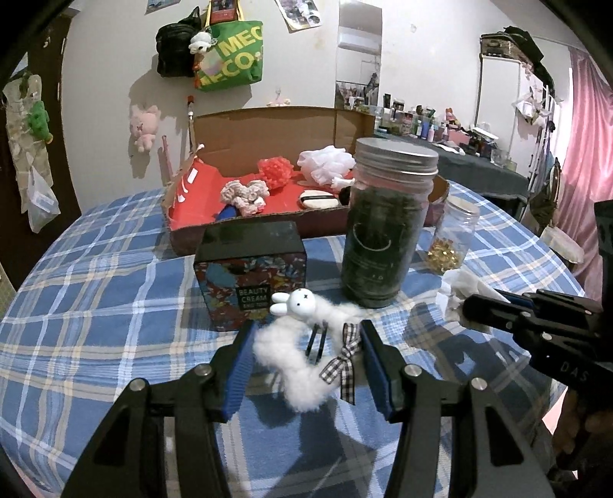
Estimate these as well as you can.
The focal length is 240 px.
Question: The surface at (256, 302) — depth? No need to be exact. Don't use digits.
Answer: six inches

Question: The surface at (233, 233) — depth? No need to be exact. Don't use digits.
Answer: six inches

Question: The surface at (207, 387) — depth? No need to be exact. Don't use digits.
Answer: three inches

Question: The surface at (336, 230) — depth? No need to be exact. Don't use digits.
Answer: ten inches

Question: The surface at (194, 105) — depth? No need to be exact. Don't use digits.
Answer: thirty-seven inches

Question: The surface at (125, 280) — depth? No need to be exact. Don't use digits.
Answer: eight inches

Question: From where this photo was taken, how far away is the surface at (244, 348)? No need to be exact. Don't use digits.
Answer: four inches

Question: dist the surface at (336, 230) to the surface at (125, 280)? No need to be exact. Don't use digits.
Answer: ten inches

